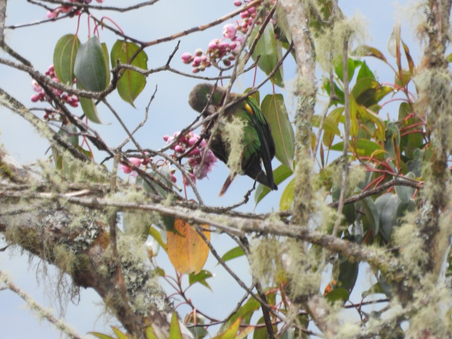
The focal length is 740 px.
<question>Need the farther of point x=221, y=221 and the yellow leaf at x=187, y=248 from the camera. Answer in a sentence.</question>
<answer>The yellow leaf at x=187, y=248 is the farther one.</answer>
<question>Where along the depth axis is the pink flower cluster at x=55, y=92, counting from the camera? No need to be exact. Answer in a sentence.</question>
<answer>The depth is 125 cm.</answer>
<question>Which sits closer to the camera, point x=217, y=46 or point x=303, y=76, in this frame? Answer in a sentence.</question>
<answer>Point x=303, y=76 is closer.</answer>
